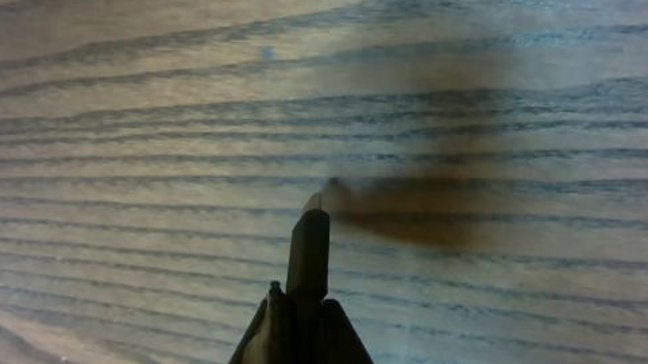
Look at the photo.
**Depth estimate for the spot at pixel x=562, y=3, please.**
0.098 m

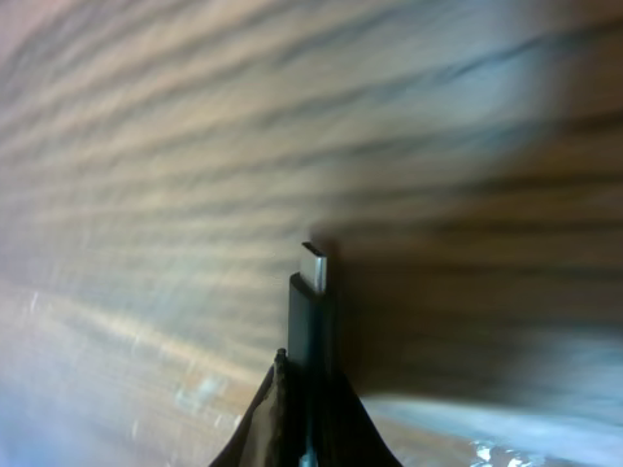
**Depth estimate for the spot at pixel x=517, y=279, please.**
0.066 m

